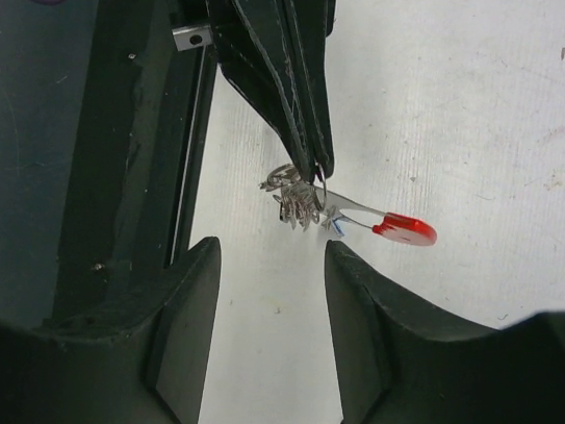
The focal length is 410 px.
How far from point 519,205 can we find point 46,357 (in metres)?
0.428

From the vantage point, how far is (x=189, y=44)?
0.193 metres

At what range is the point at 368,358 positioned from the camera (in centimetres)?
8.1

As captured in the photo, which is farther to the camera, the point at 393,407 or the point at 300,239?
the point at 300,239

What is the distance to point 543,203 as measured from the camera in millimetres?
386

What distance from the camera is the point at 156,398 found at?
2.88 inches

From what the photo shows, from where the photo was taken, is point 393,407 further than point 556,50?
No

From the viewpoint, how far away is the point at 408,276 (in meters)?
0.404

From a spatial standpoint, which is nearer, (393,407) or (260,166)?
(393,407)

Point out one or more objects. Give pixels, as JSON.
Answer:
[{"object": "red tag", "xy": [405, 228]}]

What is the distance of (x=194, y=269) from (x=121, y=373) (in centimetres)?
5.6

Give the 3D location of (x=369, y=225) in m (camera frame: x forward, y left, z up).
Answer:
(0.412, -0.087, -0.013)

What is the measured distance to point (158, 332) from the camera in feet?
0.243

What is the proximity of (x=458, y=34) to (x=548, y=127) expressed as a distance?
0.414 feet

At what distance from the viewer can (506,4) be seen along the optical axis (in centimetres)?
39.8

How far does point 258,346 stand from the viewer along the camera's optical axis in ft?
1.403

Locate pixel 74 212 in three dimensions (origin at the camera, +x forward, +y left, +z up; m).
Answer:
(0.470, 0.241, 0.000)

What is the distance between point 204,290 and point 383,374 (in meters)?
0.062
